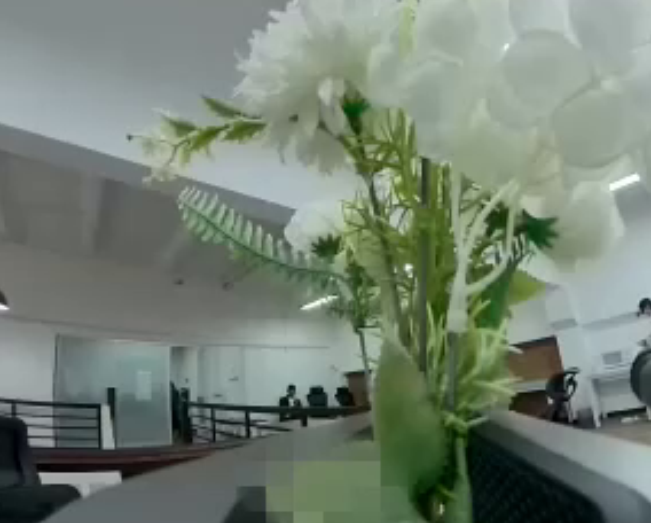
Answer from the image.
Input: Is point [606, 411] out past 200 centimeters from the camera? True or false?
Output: True
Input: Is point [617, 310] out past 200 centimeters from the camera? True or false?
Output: True
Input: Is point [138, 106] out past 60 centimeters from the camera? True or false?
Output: True
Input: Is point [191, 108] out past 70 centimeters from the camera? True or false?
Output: True
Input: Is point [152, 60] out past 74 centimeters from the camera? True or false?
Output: True
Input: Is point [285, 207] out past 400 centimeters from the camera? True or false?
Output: False
